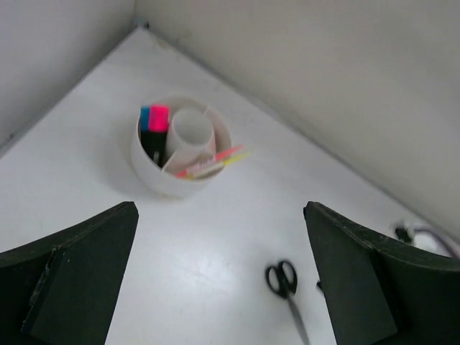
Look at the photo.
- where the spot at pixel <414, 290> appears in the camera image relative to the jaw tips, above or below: Below.
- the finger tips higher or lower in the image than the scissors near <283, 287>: Higher.
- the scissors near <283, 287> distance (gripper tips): 39.7 cm.
